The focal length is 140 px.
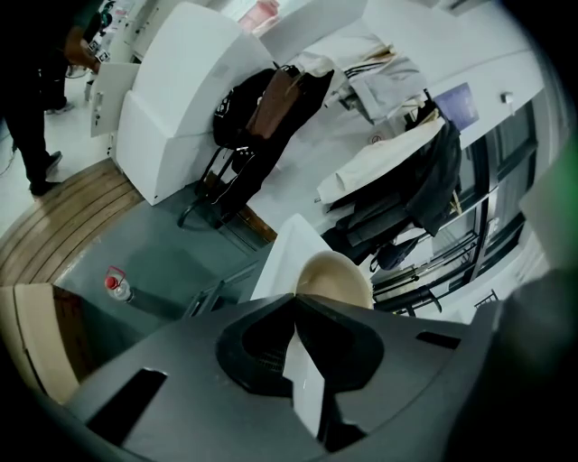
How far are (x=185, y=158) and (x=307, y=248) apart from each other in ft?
2.738

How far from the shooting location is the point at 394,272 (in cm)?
181.1

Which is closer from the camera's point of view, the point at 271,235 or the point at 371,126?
the point at 371,126

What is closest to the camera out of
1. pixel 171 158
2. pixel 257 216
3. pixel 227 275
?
pixel 227 275

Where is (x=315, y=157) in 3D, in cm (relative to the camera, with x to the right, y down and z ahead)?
(15.6, -46.6, 81.4)

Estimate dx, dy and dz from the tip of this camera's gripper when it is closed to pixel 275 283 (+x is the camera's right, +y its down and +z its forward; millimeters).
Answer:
(-27, 10, 41)

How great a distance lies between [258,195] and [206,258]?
23.45 inches

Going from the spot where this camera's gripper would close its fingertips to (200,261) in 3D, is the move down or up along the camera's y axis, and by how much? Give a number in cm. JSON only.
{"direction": "down", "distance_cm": 14.4}

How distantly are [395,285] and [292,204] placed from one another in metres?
2.292

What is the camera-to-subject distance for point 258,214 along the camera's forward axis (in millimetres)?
1137

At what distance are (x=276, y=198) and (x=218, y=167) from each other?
1.683 feet

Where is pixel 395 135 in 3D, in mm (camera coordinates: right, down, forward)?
(647, -587, 629)

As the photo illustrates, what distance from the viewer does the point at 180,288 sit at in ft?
1.916

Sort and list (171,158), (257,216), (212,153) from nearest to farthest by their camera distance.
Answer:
1. (171,158)
2. (212,153)
3. (257,216)

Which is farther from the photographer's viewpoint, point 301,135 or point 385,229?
point 301,135

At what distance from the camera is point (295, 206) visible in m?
1.039

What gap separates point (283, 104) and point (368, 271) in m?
1.074

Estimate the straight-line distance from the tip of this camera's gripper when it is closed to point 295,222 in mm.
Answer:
146

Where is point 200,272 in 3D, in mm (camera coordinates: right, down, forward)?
(-549, 257, 712)

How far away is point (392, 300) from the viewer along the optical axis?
86.68 inches

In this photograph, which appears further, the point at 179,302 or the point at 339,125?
the point at 339,125

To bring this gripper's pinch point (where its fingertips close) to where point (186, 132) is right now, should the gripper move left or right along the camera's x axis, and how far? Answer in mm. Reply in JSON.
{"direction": "left", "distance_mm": 473}

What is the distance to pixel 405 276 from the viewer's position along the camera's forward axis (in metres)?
1.761

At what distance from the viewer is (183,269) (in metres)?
0.646

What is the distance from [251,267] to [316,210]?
2.674 ft

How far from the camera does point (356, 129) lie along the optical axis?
67.2 cm

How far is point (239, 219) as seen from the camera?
1124 mm
